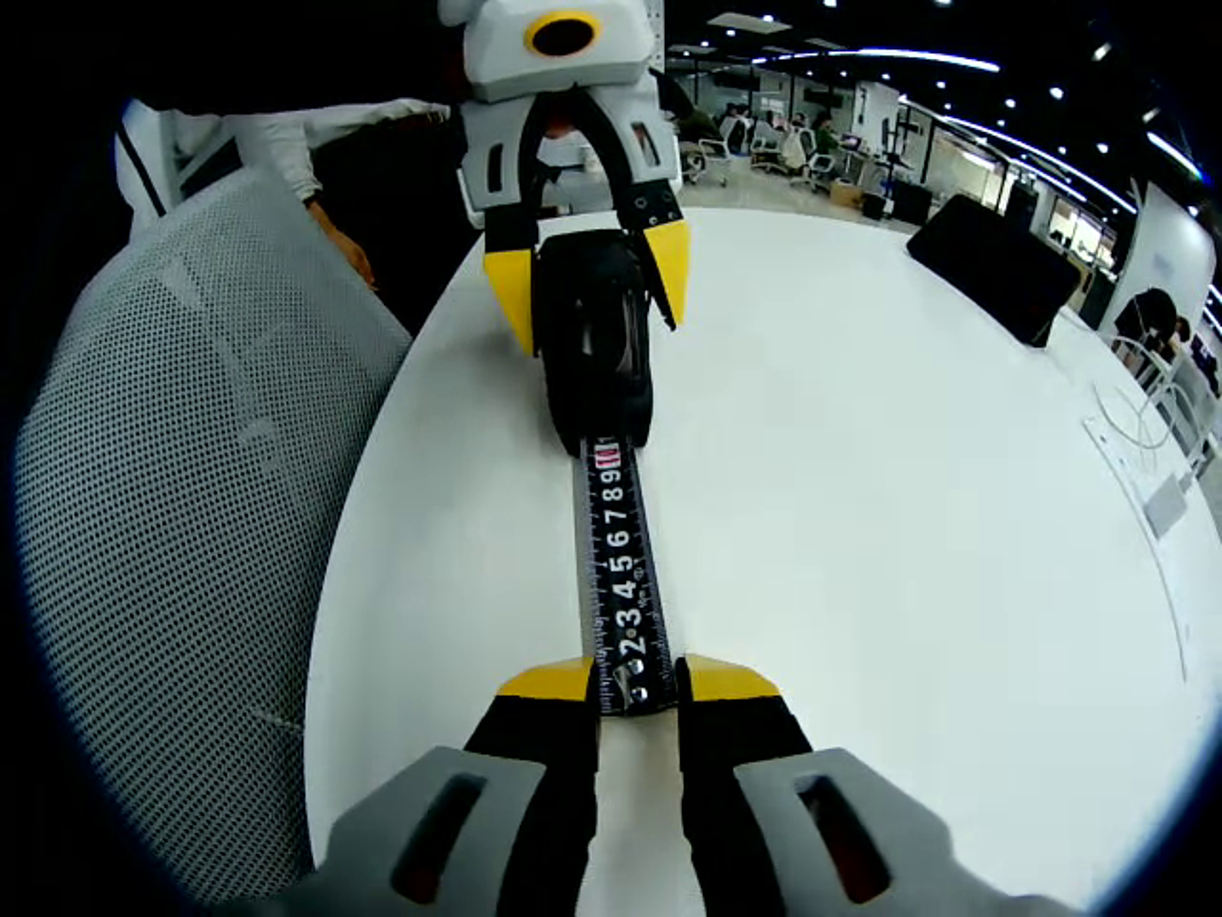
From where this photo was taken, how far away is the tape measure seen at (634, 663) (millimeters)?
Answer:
116 millimeters, roughly.
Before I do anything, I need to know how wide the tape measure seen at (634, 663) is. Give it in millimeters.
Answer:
22 millimeters
